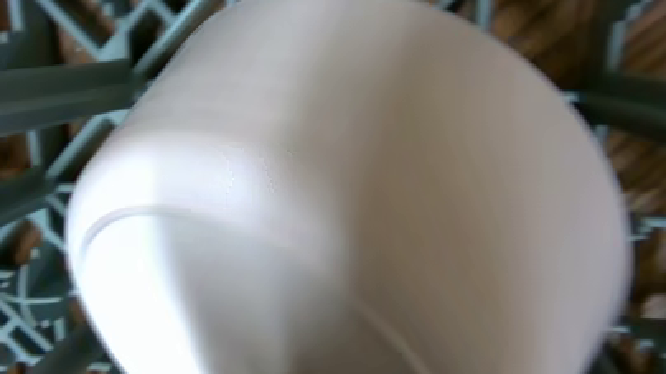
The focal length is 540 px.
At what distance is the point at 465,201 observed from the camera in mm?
91

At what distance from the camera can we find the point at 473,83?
0.099 meters

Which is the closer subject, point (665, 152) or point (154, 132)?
point (154, 132)

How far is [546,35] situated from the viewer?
0.173 meters

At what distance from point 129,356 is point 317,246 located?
0.062m

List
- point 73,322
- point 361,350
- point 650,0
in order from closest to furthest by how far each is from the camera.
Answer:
point 361,350 → point 650,0 → point 73,322

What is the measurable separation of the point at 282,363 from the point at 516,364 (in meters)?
0.041

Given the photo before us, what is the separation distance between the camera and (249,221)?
8.6 centimetres

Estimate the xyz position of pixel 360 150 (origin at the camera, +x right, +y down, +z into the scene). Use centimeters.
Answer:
(0.4, -0.6, 8.9)

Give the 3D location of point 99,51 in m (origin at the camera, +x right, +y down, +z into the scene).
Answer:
(-0.077, -0.044, 0.173)

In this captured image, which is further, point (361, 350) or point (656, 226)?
point (656, 226)

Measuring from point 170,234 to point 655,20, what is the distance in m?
0.157

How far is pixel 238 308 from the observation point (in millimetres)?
95

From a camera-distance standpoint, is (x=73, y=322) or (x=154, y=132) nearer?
(x=154, y=132)

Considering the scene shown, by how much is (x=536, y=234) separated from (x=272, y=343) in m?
0.051

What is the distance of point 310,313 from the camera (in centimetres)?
8.8

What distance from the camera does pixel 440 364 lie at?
3.37 inches

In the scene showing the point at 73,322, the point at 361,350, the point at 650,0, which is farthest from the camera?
the point at 73,322

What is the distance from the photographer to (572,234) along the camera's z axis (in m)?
0.102

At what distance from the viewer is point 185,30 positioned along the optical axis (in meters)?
0.172

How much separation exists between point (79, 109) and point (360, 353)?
0.338 ft

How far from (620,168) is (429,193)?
0.120m

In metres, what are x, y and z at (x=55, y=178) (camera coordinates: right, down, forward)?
(-0.100, -0.003, 0.186)
